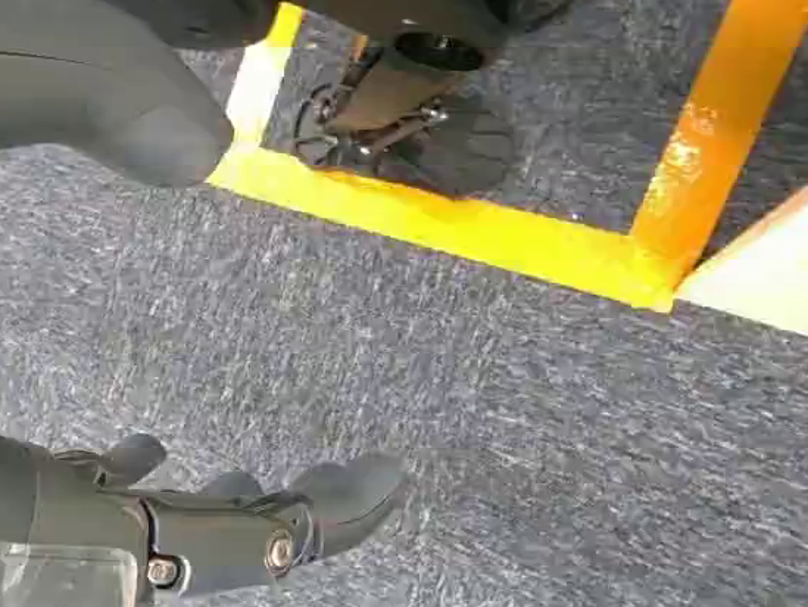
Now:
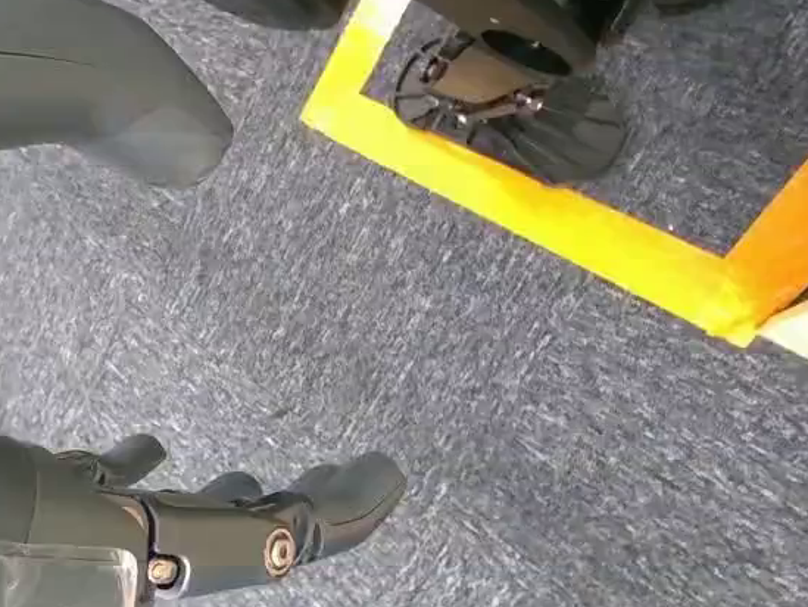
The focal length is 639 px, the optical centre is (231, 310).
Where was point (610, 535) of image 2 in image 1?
[596, 522]
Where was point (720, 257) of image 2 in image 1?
[624, 234]
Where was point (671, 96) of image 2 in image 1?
[544, 101]
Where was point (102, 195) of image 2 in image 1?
[14, 292]
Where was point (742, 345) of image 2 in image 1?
[665, 311]
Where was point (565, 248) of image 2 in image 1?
[485, 254]
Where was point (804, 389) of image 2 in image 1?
[729, 340]
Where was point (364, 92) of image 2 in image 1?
[263, 145]
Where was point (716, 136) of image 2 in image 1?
[591, 129]
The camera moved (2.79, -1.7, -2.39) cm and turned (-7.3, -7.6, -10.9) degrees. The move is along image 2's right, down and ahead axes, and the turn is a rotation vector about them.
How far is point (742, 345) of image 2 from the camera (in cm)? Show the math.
In image 1: (665, 311)
Lens distortion: small
Without the rotation = (665, 311) rotated by (7.3, 7.6, 10.9) degrees = (800, 325)
Parallax in x = 800 − 742 = 58 px
Pixels from centre = 800 − 231 = 569 px
Depth = (focal length × move right − pixels from centre × move ahead) / parallax = (639 × 2.79 − 569 × (-2.39)) / 58 = (1782.81 − (-1359.91)) / 58 = 3142.72 / 58 = 54.2 cm
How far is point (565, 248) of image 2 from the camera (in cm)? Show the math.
In image 1: (485, 254)
Lens distortion: small
Without the rotation = (485, 254) rotated by (7.3, 7.6, 10.9) degrees = (609, 227)
Parallax in x = 609 − 565 = 44 px
Pixels from centre = 609 − 231 = 378 px
Depth = (focal length × move right − pixels from centre × move ahead) / parallax = (639 × 2.79 − 378 × (-2.39)) / 44 = (1782.81 − (-903.42)) / 44 = 2686.23 / 44 = 61.1 cm
